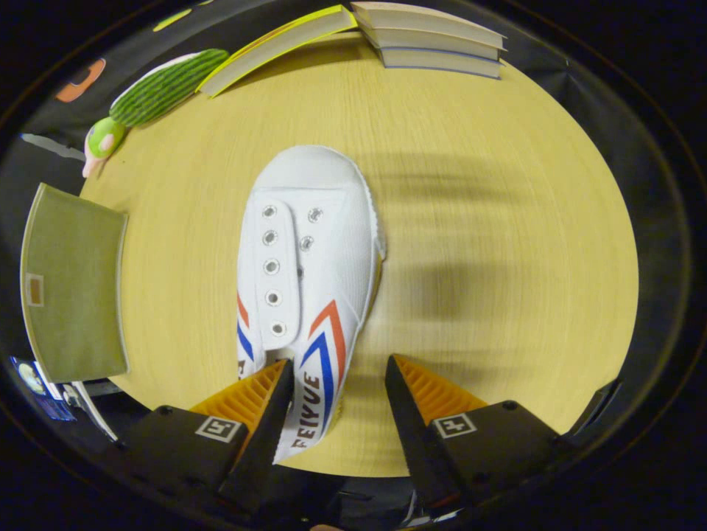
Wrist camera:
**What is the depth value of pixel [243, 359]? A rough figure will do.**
approximately 129 millimeters

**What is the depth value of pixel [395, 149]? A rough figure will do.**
approximately 186 millimeters

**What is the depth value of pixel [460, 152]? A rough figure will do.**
approximately 180 millimeters

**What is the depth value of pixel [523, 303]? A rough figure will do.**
approximately 154 millimeters

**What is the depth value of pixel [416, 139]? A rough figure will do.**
approximately 186 millimeters

